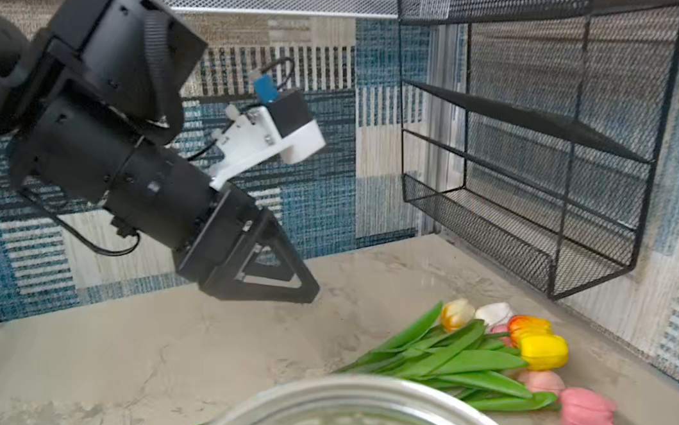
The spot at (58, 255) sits 0.648 m from the camera.
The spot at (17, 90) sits 0.245 m from the camera.
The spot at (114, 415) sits 0.417 m from the camera.
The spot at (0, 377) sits 0.474 m from the camera.
